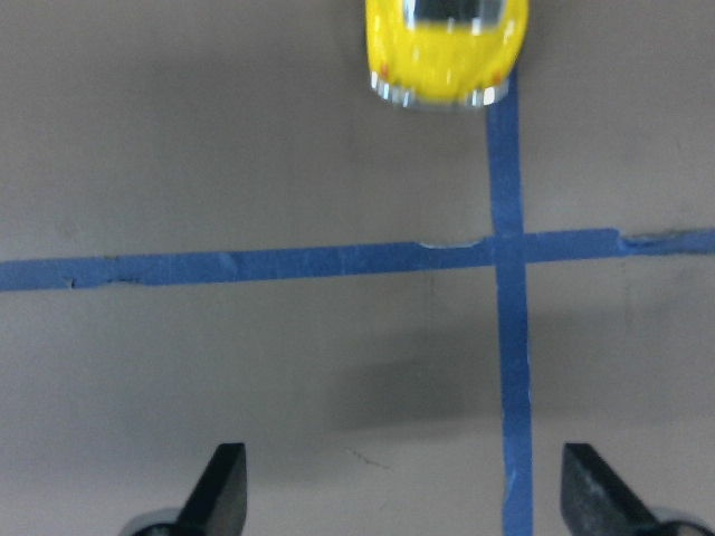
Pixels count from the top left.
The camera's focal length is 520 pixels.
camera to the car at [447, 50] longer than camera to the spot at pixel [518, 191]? no
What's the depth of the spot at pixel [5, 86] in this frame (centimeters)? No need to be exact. 16 centimeters
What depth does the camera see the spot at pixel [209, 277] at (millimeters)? 172 millimeters
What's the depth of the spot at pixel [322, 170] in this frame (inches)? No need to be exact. 7 inches
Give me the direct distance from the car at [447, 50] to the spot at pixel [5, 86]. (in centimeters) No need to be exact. 14 centimeters
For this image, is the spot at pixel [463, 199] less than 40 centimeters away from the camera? yes
